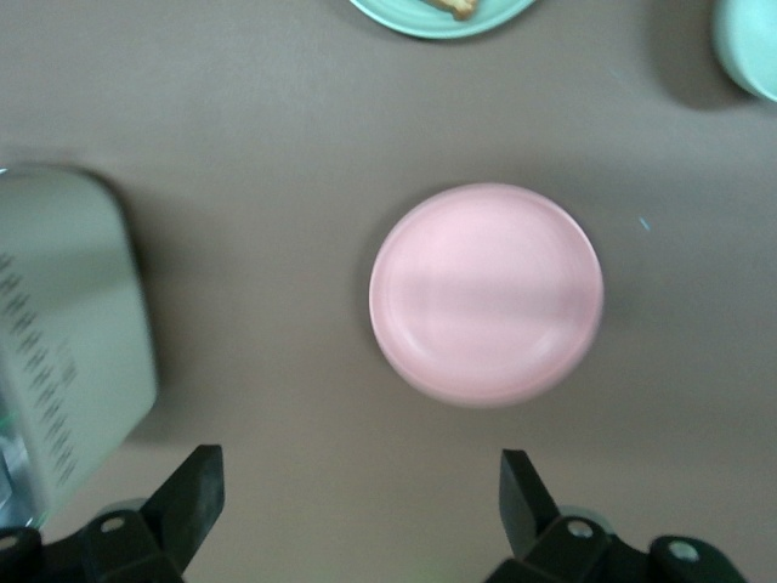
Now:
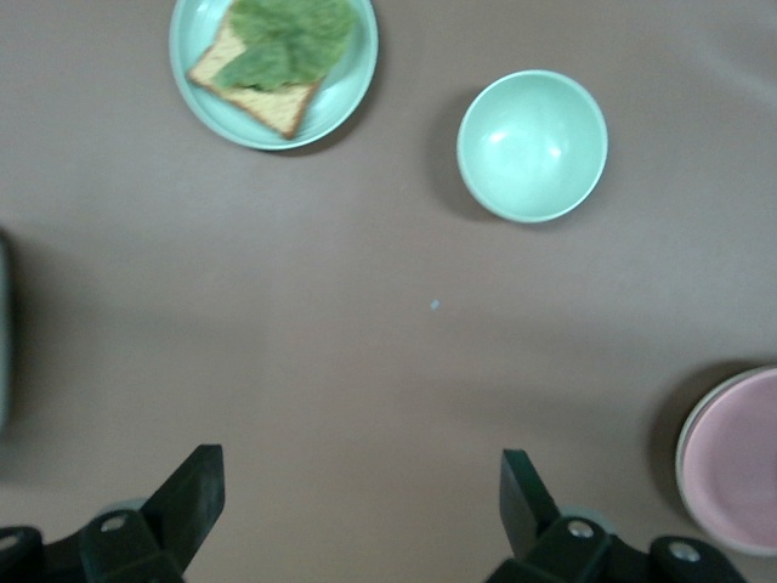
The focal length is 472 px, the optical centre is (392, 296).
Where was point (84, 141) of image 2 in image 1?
[187, 46]
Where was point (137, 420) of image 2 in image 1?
[291, 376]
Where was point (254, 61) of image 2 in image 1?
out of view
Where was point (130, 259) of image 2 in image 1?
[264, 197]
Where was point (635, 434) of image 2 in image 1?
out of view
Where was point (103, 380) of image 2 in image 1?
[249, 337]
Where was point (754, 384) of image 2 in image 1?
out of view
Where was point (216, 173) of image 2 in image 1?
[363, 76]
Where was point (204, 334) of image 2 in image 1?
[360, 280]
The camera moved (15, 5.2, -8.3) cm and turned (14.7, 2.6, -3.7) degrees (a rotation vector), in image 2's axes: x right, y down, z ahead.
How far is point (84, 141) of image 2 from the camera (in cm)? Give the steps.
In image 1: (187, 46)
Lens distortion: small
With the camera's turn undone = (187, 46) rotated by (-14.7, -2.6, 3.7) degrees = (194, 170)
Disparity in x = 194 - 84 = 110 px
Pixels from centre = 194 - 392 = -198 px
Depth = (focal length * move right - pixels from centre * move ahead) / disparity = (472 * 15 - (-198) * (-8.3)) / 110 = (7080 - 1643.4) / 110 = 5436.6 / 110 = 49.4 cm
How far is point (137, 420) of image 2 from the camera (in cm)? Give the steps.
In image 1: (291, 376)
Lens distortion: small
With the camera's turn undone = (291, 376) rotated by (-14.7, -2.6, 3.7) degrees = (250, 503)
Disparity in x = 250 - 137 = 113 px
Pixels from centre = 250 - 392 = -142 px
Depth = (focal length * move right - pixels from centre * move ahead) / disparity = (472 * 15 - (-142) * (-8.3)) / 113 = (7080 - 1178.6) / 113 = 5901.4 / 113 = 52.2 cm
